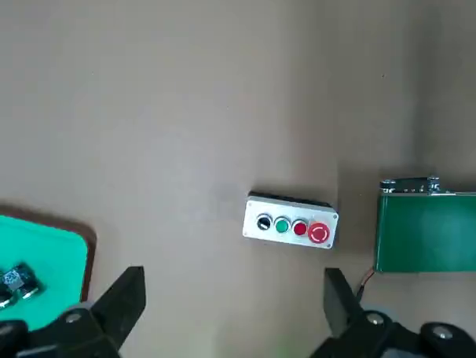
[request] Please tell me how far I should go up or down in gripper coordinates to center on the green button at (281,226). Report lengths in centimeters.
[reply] The TCP, moving up or down in the tool frame to center on the green button at (281,226), needs to go 9 centimeters down.
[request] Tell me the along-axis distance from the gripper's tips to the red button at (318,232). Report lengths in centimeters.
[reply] The fingertips would come level with the red button at (318,232) after a forward move of 38 centimeters.
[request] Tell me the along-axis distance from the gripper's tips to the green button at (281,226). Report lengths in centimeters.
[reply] The fingertips would come level with the green button at (281,226) after a forward move of 39 centimeters.
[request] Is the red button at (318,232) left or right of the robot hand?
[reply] For alignment with the red button at (318,232), the direction of travel is right.
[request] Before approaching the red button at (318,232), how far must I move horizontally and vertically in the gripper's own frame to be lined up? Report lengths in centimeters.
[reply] To line the gripper up with the red button at (318,232) in its own frame, it should move 12 centimeters right and 10 centimeters down.
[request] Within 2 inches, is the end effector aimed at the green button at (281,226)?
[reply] No
